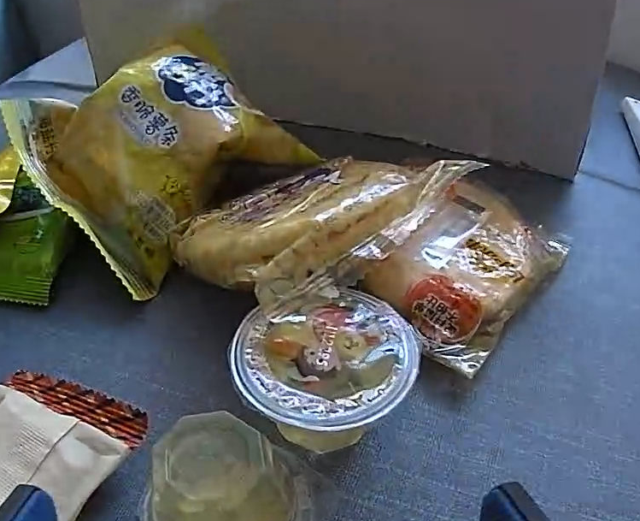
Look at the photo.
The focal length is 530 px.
Next: depth of the spot at (199,22) minus depth of the spot at (490,366).
(A) 5.3 centimeters (B) 8.8 centimeters
=> B
Next: depth of the spot at (494,234) minus depth of the spot at (261,408).
(A) 1.4 centimeters (B) 0.7 centimeters (C) 3.1 centimeters (D) 6.8 centimeters
=> D
Next: depth of the spot at (490,165) minus depth of the spot at (96,283).
(A) 3.4 centimeters (B) 6.4 centimeters
=> B
How far from the camera would you say the spot at (343,180) is?
(A) 11.3 centimeters (B) 25.8 centimeters (C) 17.1 centimeters
=> C
